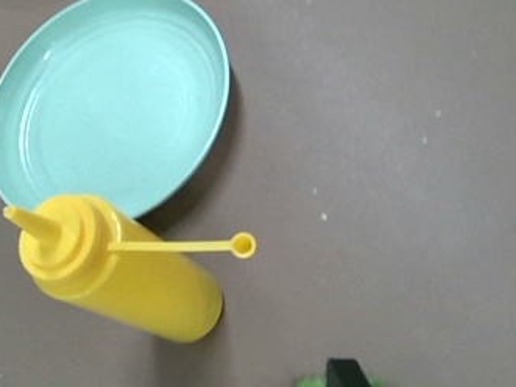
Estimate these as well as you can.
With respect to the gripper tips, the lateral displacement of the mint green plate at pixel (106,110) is 5.4 centimetres left.
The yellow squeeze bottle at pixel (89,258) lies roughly 8.6 centimetres from the fingertips.
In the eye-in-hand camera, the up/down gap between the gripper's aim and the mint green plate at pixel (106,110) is 5.7 centimetres up.
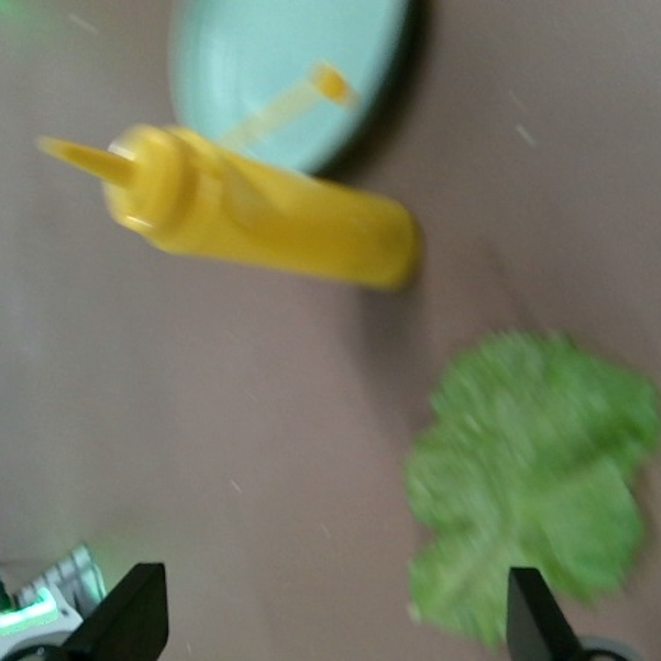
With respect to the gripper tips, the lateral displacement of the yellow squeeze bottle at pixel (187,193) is 5.7 centimetres left.
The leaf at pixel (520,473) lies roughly 12.6 centimetres from the fingertips.
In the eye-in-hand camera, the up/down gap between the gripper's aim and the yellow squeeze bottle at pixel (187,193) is 11.5 centimetres up.
